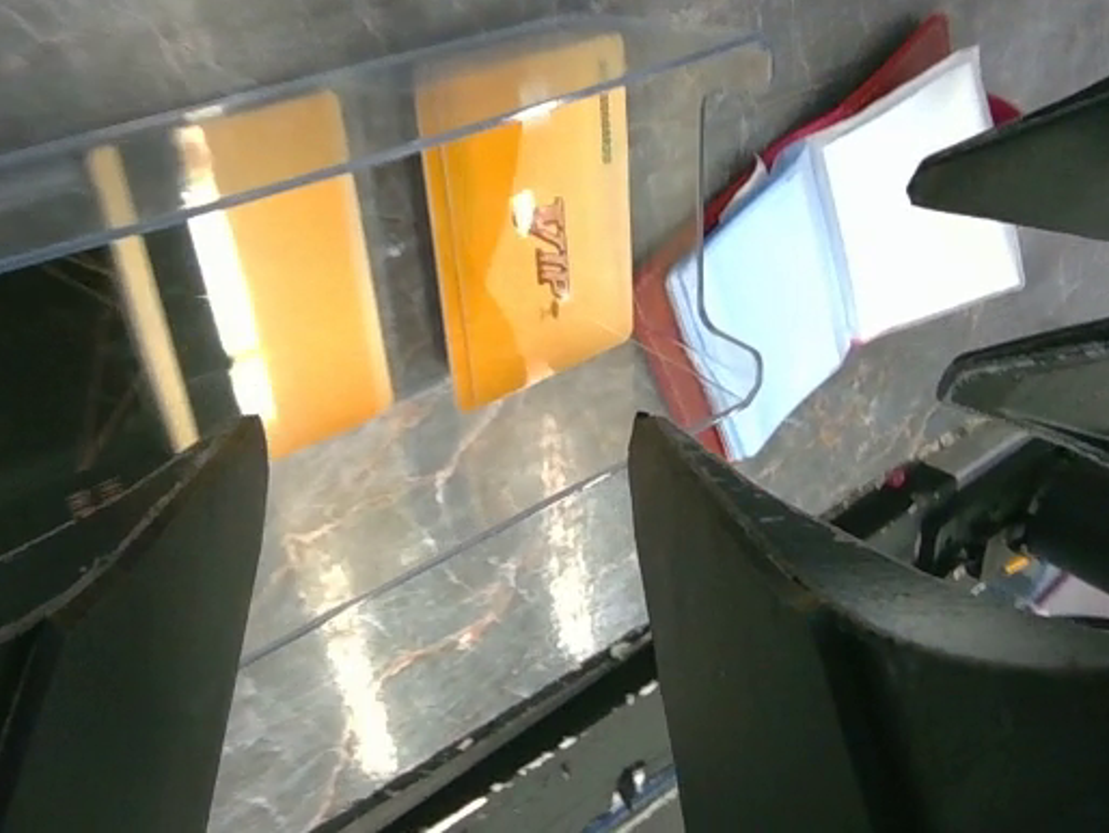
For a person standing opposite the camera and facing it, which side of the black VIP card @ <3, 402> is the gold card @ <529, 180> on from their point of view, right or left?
left

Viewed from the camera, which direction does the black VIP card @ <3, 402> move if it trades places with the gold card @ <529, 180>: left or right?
right

